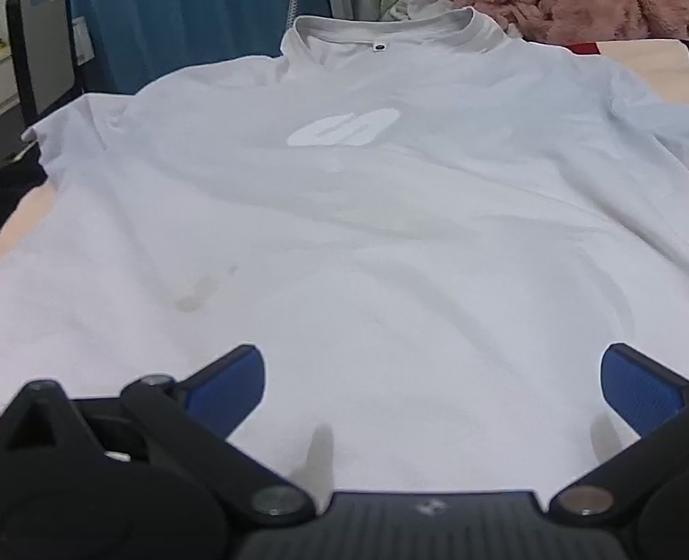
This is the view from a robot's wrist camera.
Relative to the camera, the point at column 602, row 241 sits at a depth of 28.4 cm.
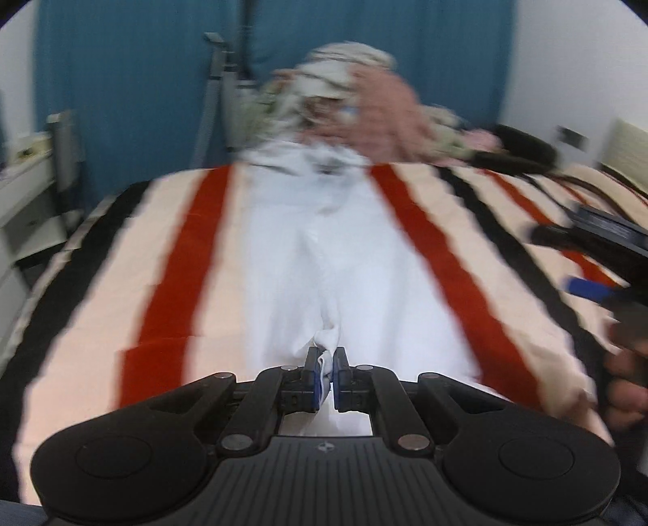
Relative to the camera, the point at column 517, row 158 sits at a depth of 111.2 cm.
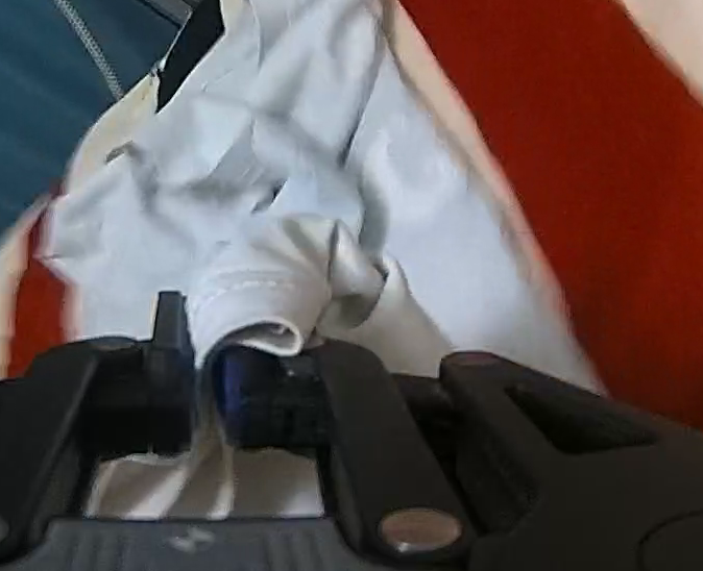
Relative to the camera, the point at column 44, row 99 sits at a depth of 163.8 cm.
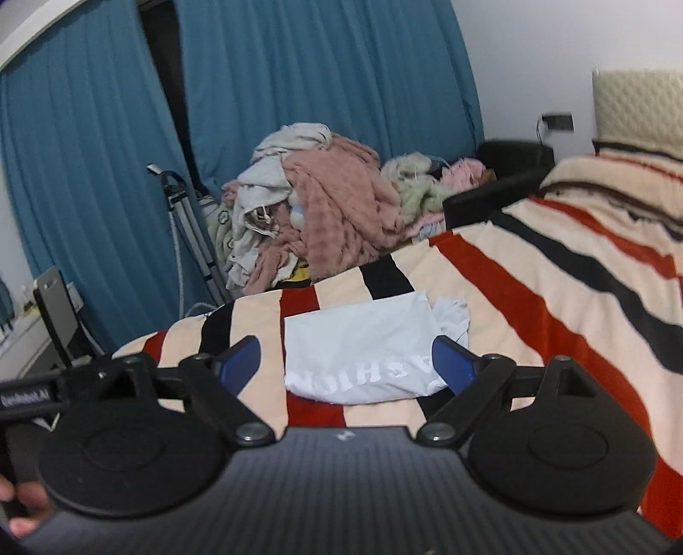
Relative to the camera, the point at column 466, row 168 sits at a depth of 147.2 cm.
